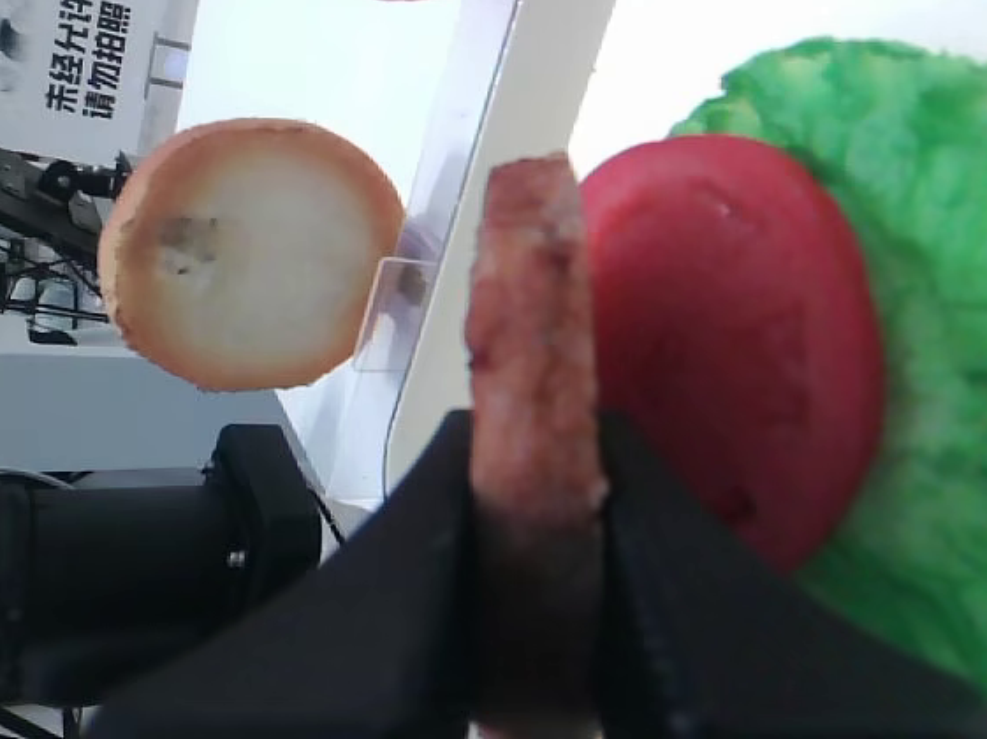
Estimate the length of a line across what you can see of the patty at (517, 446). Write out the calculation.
Actual size ≈ 1.4 cm
Edges: (473, 448), (599, 445)
Size in pixels = √((599 − 473)² + (448 − 445)²) = 126 px
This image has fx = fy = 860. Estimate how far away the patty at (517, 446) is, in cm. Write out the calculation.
Distance from the camera = focal length × actual size ÷ size in pixels = 860 × 1.4 ÷ 126 = 9.6 cm
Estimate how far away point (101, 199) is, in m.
1.227
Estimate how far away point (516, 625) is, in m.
0.091
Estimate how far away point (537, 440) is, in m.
0.090
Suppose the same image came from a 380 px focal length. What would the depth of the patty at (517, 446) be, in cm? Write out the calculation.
Distance from the camera = focal length × actual size ÷ size in pixels = 380 × 1.4 ÷ 126 = 4.2 cm
